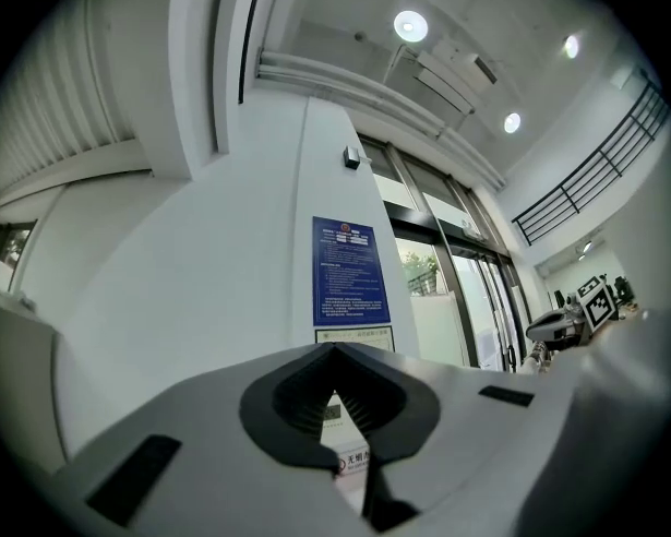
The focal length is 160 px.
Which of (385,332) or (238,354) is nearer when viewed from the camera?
(238,354)

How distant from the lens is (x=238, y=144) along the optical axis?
2.541 ft

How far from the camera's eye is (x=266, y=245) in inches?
22.47

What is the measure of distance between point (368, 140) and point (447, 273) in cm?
240.7

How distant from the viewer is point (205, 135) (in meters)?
0.557

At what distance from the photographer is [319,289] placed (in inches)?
22.06

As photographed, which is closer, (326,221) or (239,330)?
(239,330)

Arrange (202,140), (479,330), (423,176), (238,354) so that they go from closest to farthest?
(238,354)
(202,140)
(479,330)
(423,176)

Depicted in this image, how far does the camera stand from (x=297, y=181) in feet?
2.490

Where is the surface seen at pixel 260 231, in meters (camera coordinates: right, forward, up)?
(-0.286, 0.584, 0.139)

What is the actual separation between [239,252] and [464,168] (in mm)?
4682

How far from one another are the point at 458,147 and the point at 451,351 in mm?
3925

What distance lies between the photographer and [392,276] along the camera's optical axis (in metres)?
0.700

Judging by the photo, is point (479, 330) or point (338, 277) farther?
point (479, 330)

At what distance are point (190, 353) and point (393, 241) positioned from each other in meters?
0.921

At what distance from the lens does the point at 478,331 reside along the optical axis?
50.92 inches

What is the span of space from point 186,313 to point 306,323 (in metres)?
0.379

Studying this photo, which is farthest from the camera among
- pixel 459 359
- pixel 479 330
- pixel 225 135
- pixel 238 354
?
pixel 479 330

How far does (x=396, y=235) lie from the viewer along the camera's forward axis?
141.1 centimetres

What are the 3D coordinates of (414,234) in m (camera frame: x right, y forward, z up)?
(0.745, 1.460, 0.323)

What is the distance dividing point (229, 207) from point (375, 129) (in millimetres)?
2814

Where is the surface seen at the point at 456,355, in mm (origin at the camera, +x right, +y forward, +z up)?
(956, 1056, -691)

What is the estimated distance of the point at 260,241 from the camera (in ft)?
1.861
